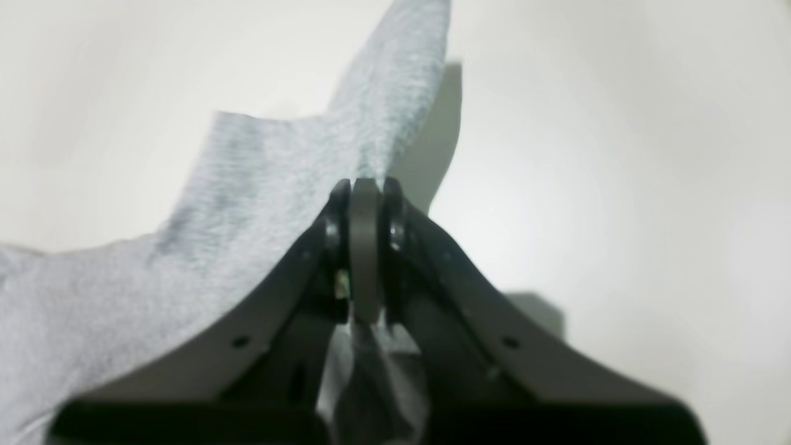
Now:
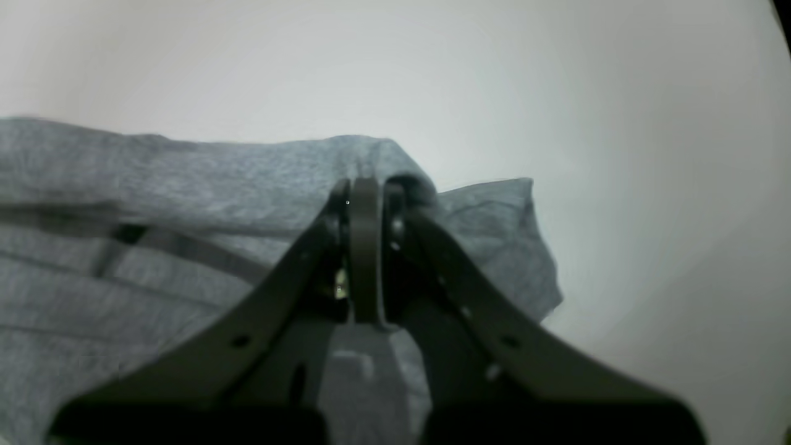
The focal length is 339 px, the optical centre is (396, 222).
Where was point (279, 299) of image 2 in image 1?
on the gripper
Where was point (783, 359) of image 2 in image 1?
out of view
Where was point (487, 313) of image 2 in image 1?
on the gripper
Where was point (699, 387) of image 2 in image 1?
out of view
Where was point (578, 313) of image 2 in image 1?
out of view
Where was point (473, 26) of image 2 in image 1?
[497, 171]
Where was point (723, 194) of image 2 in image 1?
out of view
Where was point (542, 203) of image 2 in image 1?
out of view
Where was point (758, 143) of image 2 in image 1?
out of view
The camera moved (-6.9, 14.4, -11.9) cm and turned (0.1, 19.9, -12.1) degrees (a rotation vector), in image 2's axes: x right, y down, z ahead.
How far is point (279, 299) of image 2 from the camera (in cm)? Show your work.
In image 1: it moves with the camera, so can't triangulate
Depth ≈ 6.8 cm
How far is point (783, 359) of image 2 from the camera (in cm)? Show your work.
In image 1: out of view, so can't triangulate
Depth ≈ 26.0 cm
